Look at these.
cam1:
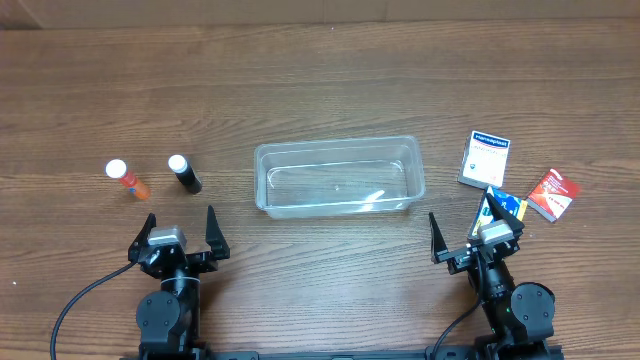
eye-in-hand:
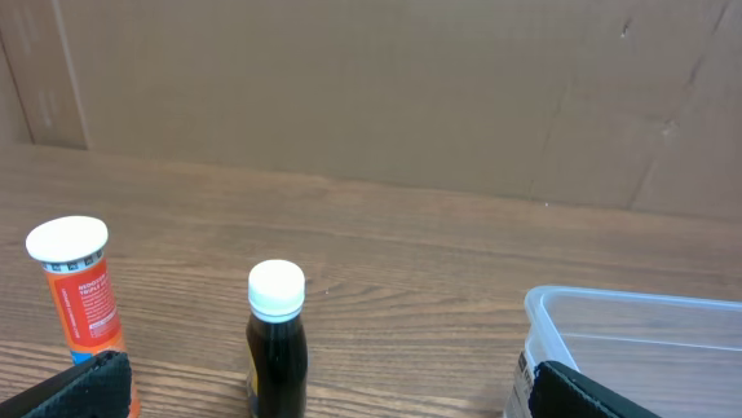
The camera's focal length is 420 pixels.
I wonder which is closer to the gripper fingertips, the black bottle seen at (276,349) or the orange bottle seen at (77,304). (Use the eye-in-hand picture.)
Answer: the black bottle
